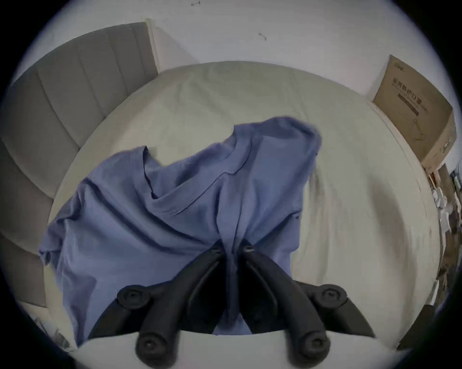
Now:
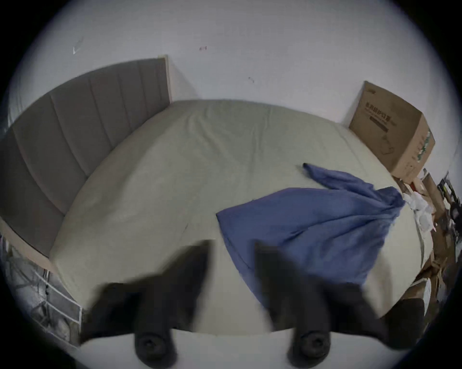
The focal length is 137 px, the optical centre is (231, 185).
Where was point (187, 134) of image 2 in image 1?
[179, 104]
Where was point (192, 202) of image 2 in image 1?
hidden
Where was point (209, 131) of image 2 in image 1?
[216, 95]
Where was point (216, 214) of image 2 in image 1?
hidden
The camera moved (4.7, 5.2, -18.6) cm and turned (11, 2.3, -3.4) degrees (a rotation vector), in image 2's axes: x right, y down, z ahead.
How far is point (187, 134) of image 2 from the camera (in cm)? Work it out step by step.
Match in image 1: (179, 104)
Lens distortion: too large to triangulate
Depth by eye ≈ 45.5 cm
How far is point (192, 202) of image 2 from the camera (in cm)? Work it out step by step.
Match in image 1: hidden, so can't triangulate
Depth by eye ≈ 27.0 cm
